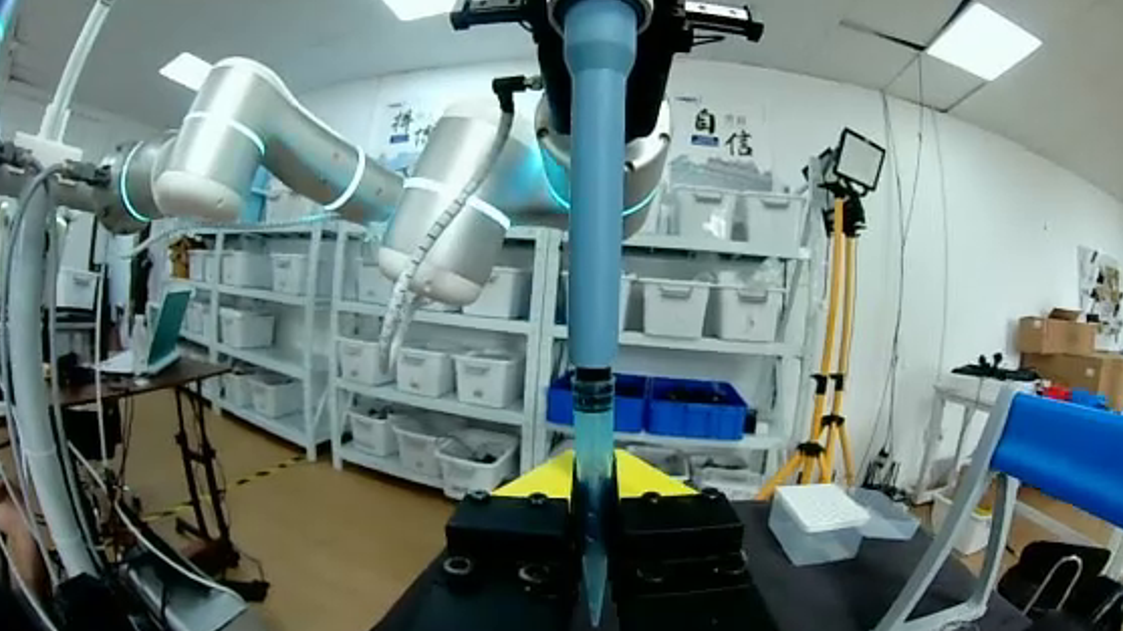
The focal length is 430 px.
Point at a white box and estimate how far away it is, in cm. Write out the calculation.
Location: (488, 375)
Edge pixels: (488, 351), (488, 406)
Apparent size = 406 - 351 = 55 px
Real size ≈ 25.7 cm
Depth = focal length * real size / apparent size = 430 * 25.7 / 55 = 200.9 cm
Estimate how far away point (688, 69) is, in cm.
232.6
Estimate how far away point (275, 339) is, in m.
2.564
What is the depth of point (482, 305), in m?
1.919
